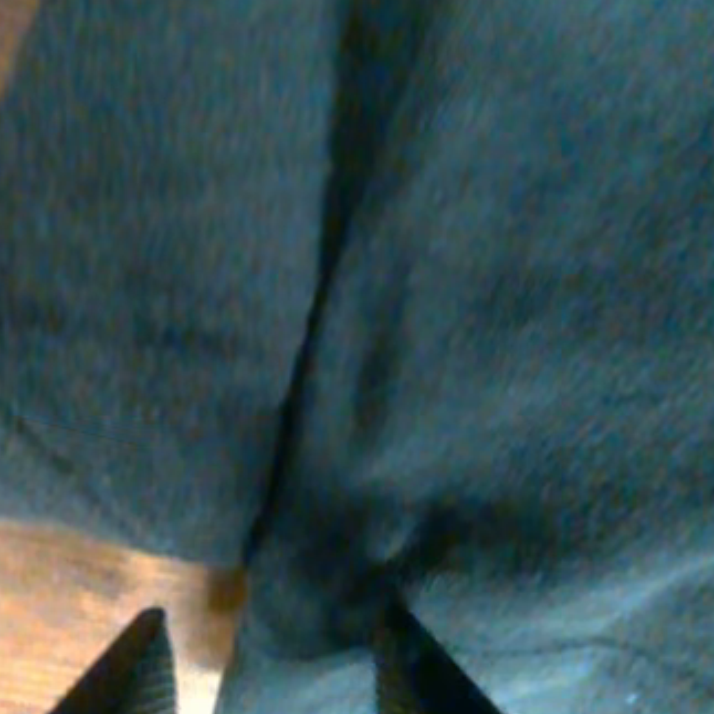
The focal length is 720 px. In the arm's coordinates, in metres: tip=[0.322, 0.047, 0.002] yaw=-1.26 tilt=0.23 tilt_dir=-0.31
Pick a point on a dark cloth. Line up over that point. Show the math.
Dark cloth: pixel (443, 299)
Going straight down, the gripper lands at: (275, 644)
Gap right in the picture ≈ 0.019 m
Gap up in the picture ≈ 0.046 m
Picture right, in the arm's axes = (cos(yaw), sin(yaw)) = (cos(-1.26), sin(-1.26)) = (0.306, -0.952)
Picture up, in the arm's axes = (-sin(yaw), cos(yaw)) = (0.952, 0.306)
Move = gap right × picture right + gap up × picture up = 0.019 × (0.306, -0.952) + 0.046 × (0.952, 0.306) = (0.050, -0.004) m
New position = tip + move = (0.322, 0.047) + (0.050, -0.004) = (0.372, 0.043) m
Length of the move = √(0.050² + (-0.004)²) = 0.050 m
Already lined up (within 0.02 m)? 0.050 ≥ 0.02, so no
